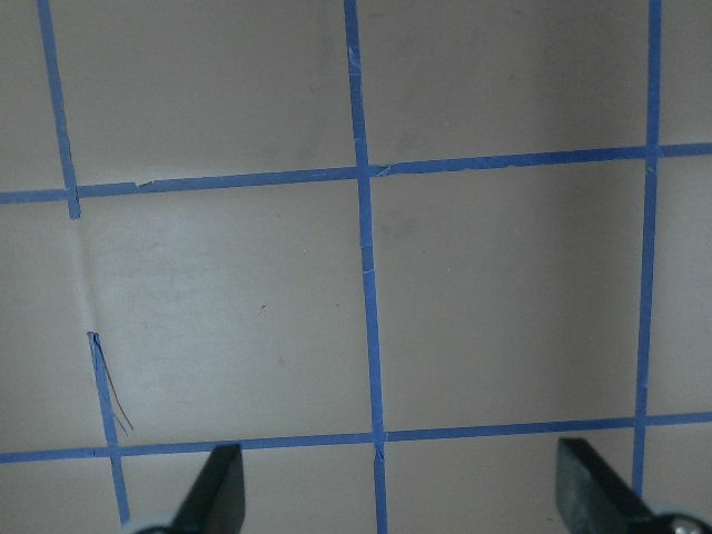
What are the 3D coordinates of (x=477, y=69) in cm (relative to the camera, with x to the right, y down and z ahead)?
(9.6, -15.8, 41.5)

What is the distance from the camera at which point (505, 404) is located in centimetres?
47.1

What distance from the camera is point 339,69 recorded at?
416 mm

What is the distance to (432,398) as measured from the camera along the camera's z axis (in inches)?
18.55

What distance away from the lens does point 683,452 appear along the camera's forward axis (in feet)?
1.573

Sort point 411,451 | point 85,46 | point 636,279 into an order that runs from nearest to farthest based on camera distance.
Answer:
point 85,46 < point 636,279 < point 411,451

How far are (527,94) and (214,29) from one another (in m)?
0.256

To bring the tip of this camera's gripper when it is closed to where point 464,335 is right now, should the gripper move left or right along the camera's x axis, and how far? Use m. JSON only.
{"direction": "right", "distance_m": 0.082}

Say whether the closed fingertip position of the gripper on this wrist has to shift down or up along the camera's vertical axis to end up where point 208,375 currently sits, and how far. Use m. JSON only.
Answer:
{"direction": "down", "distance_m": 0.040}

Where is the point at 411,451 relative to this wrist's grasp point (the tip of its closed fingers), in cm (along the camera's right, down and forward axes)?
(3.7, 11.4, 32.2)

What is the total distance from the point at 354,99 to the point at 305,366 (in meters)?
0.234

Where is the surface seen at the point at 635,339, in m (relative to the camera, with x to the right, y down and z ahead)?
(0.246, 0.065, 0.458)

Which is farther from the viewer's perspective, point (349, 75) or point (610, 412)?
point (610, 412)

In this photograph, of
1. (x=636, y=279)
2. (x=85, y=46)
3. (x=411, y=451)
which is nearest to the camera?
(x=85, y=46)

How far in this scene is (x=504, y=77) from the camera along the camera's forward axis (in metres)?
0.416

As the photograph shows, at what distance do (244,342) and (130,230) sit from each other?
0.136m

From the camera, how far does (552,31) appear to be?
40.9 cm

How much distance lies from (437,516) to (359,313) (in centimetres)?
21.6

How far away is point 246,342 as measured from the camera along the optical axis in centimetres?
46.2

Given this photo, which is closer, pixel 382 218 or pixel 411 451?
pixel 382 218

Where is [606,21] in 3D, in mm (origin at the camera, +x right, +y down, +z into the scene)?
(196, -194, 407)

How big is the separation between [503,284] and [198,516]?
1.238 feet

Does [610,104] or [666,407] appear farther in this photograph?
[666,407]

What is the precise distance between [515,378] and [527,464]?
87 mm

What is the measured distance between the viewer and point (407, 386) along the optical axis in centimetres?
46.9

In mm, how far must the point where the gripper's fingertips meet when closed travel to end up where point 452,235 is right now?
302

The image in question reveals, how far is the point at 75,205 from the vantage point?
1.438ft
